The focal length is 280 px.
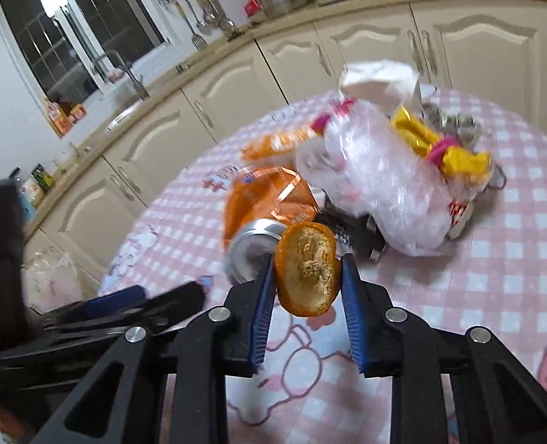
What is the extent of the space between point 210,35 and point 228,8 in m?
0.244

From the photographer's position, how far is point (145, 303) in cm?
12.6

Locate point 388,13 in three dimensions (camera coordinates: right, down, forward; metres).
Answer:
(0.317, -0.598, 0.595)

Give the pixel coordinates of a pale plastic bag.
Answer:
(54, 280)

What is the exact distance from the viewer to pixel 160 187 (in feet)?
3.759

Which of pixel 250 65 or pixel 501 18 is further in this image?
pixel 250 65

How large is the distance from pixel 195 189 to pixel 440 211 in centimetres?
32.8

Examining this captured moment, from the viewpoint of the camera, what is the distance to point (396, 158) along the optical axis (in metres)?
0.153

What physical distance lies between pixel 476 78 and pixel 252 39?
1003 millimetres

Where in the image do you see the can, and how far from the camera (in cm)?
(252,250), 18.7 cm

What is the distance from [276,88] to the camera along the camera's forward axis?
1302mm

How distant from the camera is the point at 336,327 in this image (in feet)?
0.548

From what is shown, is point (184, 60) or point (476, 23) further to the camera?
point (184, 60)

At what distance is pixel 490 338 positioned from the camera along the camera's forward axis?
6.0cm

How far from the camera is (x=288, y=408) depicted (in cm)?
14.5

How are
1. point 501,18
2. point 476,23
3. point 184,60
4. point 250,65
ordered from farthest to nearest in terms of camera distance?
point 184,60, point 250,65, point 476,23, point 501,18

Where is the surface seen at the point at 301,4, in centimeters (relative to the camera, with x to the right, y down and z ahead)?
(11.5, -117.8, 119.8)

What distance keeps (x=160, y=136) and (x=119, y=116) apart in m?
0.532

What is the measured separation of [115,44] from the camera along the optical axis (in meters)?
1.287
